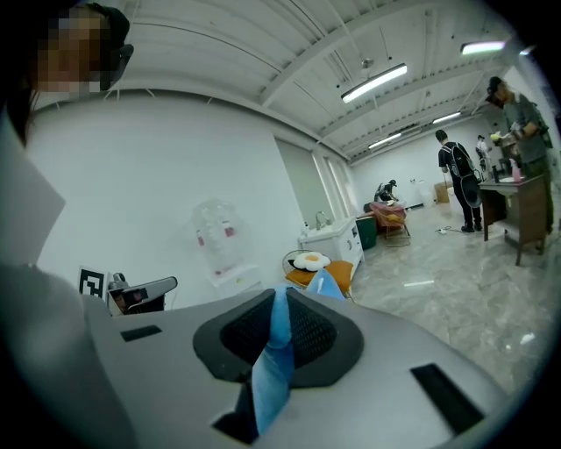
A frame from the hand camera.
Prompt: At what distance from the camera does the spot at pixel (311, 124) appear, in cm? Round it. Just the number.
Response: 246

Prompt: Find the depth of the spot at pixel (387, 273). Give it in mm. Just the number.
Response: 1398

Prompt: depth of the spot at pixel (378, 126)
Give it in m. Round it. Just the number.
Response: 2.90

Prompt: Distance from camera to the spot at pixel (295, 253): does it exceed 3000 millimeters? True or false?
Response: False

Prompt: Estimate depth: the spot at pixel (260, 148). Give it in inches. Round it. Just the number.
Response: 61

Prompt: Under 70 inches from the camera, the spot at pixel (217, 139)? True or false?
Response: True

